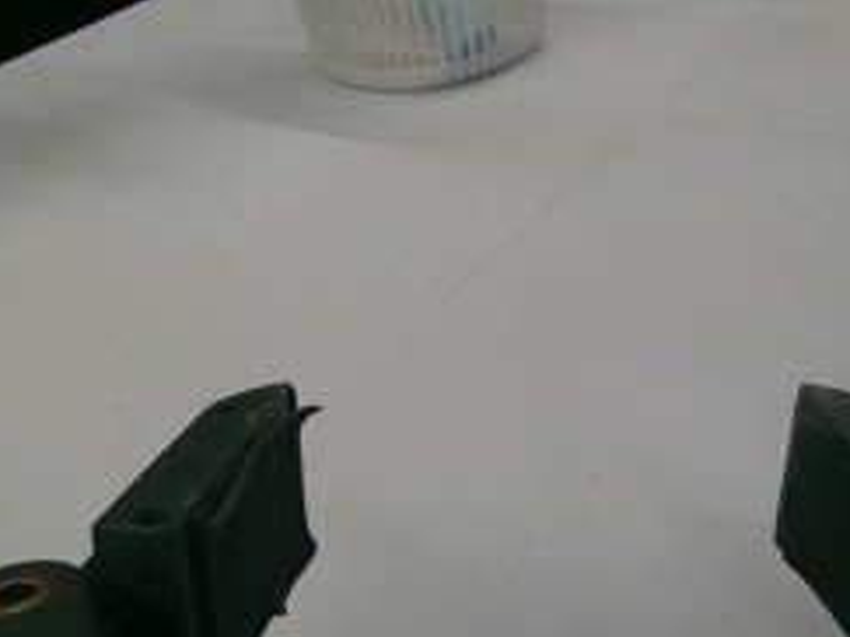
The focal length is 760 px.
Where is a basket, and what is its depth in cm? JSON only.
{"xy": [421, 36], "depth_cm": 34.3}
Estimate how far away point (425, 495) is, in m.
0.179
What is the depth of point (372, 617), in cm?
15.7
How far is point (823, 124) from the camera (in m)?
0.275
